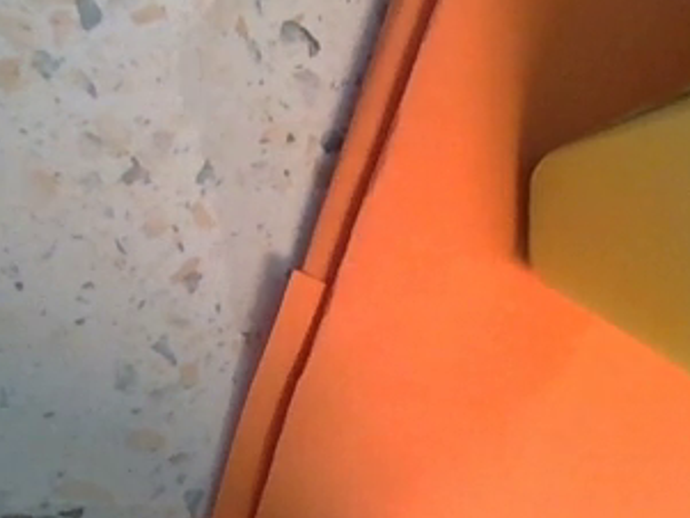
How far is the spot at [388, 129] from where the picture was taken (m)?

0.094 meters

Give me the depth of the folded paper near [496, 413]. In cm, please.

10.4 centimeters

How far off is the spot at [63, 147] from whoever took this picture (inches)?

3.0 inches

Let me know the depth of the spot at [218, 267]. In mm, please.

84 millimeters

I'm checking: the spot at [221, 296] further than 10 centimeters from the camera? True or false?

false

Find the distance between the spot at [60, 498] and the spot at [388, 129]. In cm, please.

4.8 centimeters

